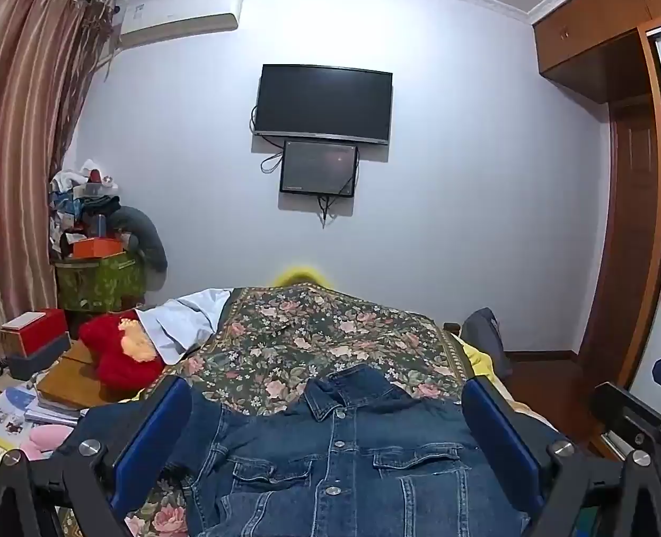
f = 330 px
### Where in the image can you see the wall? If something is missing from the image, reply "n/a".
column 458, row 157

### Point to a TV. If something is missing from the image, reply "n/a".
column 323, row 104

